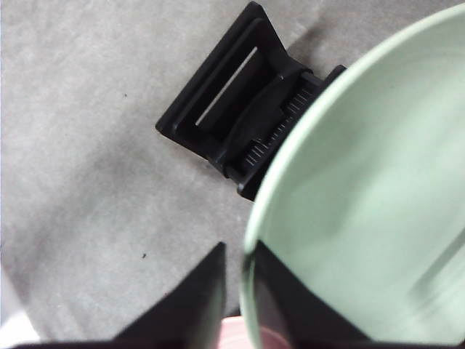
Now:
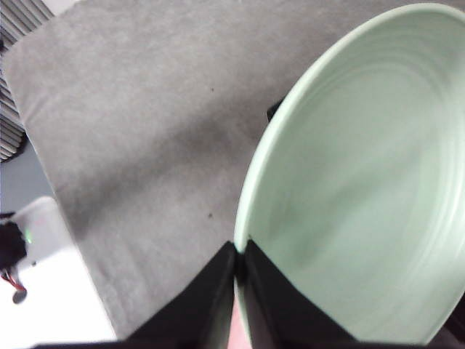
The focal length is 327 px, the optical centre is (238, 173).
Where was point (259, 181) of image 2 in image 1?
moved
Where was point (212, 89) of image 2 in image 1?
[125, 95]
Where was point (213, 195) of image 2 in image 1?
[144, 229]
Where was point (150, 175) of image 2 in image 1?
[77, 217]
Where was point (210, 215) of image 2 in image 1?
[144, 255]
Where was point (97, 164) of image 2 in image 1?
[27, 213]
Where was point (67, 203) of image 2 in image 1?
[8, 263]
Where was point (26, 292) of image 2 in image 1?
out of view
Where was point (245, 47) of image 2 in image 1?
[152, 30]
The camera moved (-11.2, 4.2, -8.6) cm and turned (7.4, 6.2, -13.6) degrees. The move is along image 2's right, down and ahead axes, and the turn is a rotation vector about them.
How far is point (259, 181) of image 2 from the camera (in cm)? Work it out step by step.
Match in image 1: it moved, so can't triangulate
Estimated depth ≈ 10.8 cm
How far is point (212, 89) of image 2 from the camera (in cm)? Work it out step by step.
Match in image 1: (125, 95)
Lens distortion: small
Without the rotation = (125, 95) rotated by (-7.4, -6.2, 13.6) degrees = (105, 107)
Shift in x = 105 − 212 = -107 px
Pixels from centre = 105 − 238 = -133 px
Depth = (focal length × move right − pixels from centre × move ahead) ÷ shift = (327 × (-11.2) − (-133) × (-8.6)) ÷ (-107) = (-3662.4 − 1143.8) ÷ (-107) = -4806.2 ÷ (-107) = 44.9 cm
